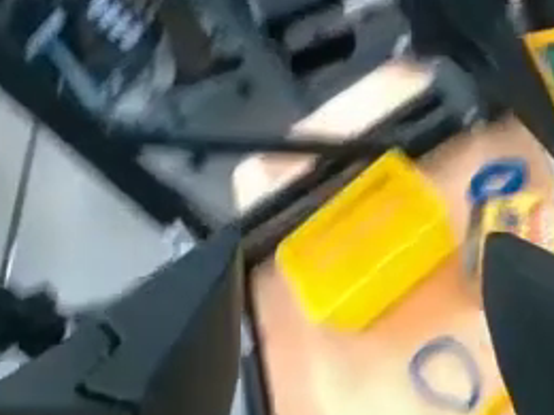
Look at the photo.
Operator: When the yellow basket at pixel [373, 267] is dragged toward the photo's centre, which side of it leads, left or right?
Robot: Left.
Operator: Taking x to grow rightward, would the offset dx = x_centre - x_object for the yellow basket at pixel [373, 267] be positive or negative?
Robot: Negative.
